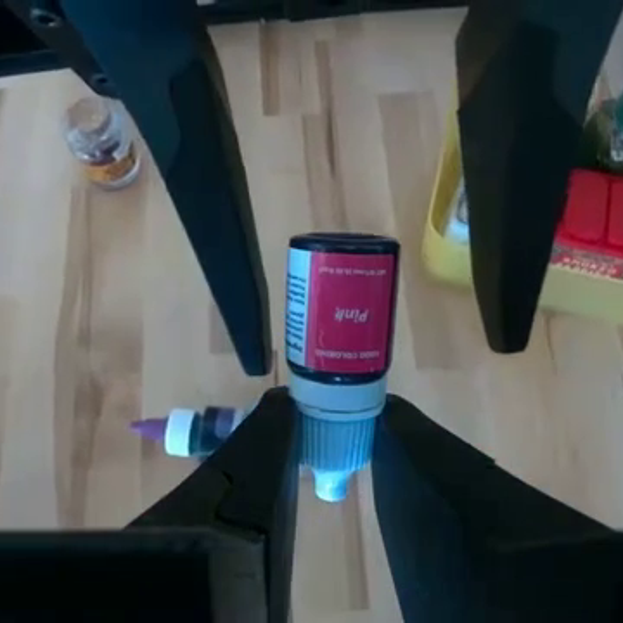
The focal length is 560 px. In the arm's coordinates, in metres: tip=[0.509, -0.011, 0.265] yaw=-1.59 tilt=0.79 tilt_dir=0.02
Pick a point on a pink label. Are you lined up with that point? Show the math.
Pink label: at (341, 312)
Spot straight below the gripper: (333, 414)
Gap right in the image ≈ 0.001 m
Gap up in the image ≈ 0.009 m
Image right, in the arm's axes = (cos(yaw), sin(yaw)) = (cos(-1.59), sin(-1.59)) = (-0.019, -1.000)
Image up, in the arm's axes = (-sin(yaw), cos(yaw)) = (1.000, -0.019)
Move = gap right · image right + gap up · image up = 0.001 · (-0.019, -1.000) + 0.009 · (1.000, -0.019) = (0.009, -0.001) m
Goal = tip + move = (0.509, -0.011) + (0.009, -0.001) = (0.518, -0.012) m
Distance to move = √(0.009² + (-0.001)²) = 0.009 m
Lined up (within 0.02 m)? 0.009 < 0.02, so yes
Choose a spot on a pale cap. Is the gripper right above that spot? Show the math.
Pale cap: at (333, 435)
Spot straight below the gripper: (333, 414)
Gap right in the image ≈ -0.001 m
Gap up in the image ≈ -0.007 m
Image right, in the arm's axes = (cos(yaw), sin(yaw)) = (cos(-1.59), sin(-1.59)) = (-0.019, -1.000)
Image up, in the arm's axes = (-sin(yaw), cos(yaw)) = (1.000, -0.019)
Move = gap right · image right + gap up · image up = -0.001 · (-0.019, -1.000) + (-0.007) · (1.000, -0.019) = (-0.007, 0.001) m
Goal = tip + move = (0.509, -0.011) + (-0.007, 0.001) = (0.502, -0.010) m
Distance to move = √((-0.007)² + 0.001²) = 0.007 m
Lined up (within 0.02 m)? 0.007 < 0.02, so yes
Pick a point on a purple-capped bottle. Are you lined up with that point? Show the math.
Purple-capped bottle: at (182, 426)
Spot straight below the gripper: (333, 414)
Gap right in the image ≈ -0.078 m
Gap up in the image ≈ 0.051 m (as if seen from straight overhead; perspective puts the point's pixel below the landing spot)
Image right, in the arm's axes = (cos(yaw), sin(yaw)) = (cos(-1.59), sin(-1.59)) = (-0.019, -1.000)
Image up, in the arm's axes = (-sin(yaw), cos(yaw)) = (1.000, -0.019)
Move = gap right · image right + gap up · image up = -0.078 · (-0.019, -1.000) + 0.051 · (1.000, -0.019) = (0.052, 0.077) m
Goal = tip + move = (0.509, -0.011) + (0.052, 0.077) = (0.561, 0.066) m
Distance to move = √(0.052² + 0.077²) = 0.093 m
Lined up (within 0.02 m)? 0.093 ≥ 0.02, so no
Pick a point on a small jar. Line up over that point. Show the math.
Small jar: at (96, 139)
Spot straight below the gripper: (333, 414)
Gap right in the image ≈ -0.142 m
Gap up in the image ≈ 0.235 m
Image right, in the arm's axes = (cos(yaw), sin(yaw)) = (cos(-1.59), sin(-1.59)) = (-0.019, -1.000)
Image up, in the arm's axes = (-sin(yaw), cos(yaw)) = (1.000, -0.019)
Move = gap right · image right + gap up · image up = -0.142 · (-0.019, -1.000) + 0.235 · (1.000, -0.019) = (0.238, 0.138) m
Goal = tip + move = (0.509, -0.011) + (0.238, 0.138) = (0.747, 0.127) m
Distance to move = √(0.238² + 0.138²) = 0.275 m
Lined up before moving (within 0.02 m)? 0.275 ≥ 0.02, so no
